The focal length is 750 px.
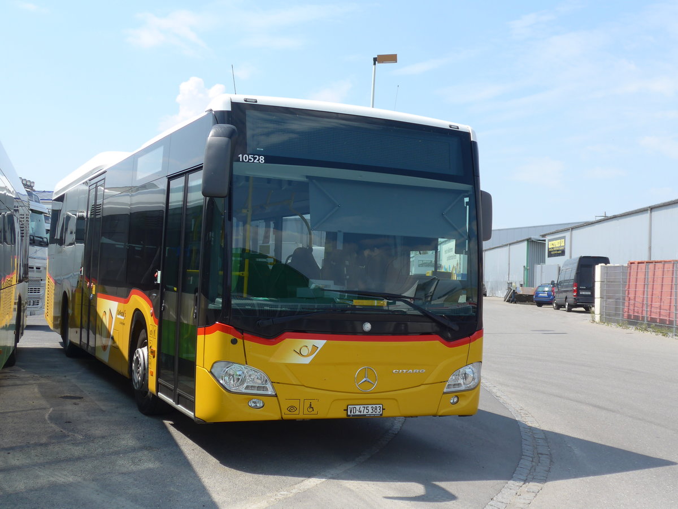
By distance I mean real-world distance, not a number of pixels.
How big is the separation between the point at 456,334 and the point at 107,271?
5417mm

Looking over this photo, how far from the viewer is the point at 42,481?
5.51 m

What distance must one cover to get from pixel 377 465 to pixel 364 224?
2031 millimetres

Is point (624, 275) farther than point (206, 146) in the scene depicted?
Yes

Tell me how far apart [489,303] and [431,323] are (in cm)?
4456

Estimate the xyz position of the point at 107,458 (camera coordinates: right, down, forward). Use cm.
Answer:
(-192, 169, 620)

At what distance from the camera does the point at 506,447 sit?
7262 mm

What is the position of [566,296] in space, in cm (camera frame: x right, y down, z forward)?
(1153, 210, 3778)

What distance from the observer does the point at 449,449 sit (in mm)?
7098

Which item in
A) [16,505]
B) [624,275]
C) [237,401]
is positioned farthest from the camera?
[624,275]

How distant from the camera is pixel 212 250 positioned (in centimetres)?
618

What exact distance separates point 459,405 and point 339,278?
1.63 meters

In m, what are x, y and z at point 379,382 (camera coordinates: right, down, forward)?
(0.34, 1.08, 6.30)

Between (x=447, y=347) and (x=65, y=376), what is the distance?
6.62 metres

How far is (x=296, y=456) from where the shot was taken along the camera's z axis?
6.50 meters

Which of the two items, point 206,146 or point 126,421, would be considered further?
point 126,421

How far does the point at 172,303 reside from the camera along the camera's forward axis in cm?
705

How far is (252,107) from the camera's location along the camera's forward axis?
6.37 metres

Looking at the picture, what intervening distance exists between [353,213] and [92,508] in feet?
10.0

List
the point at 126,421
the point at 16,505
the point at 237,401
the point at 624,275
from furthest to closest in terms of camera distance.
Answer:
the point at 624,275, the point at 126,421, the point at 237,401, the point at 16,505

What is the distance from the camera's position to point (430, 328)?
21.3 feet

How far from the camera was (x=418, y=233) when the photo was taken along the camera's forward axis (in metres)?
6.56
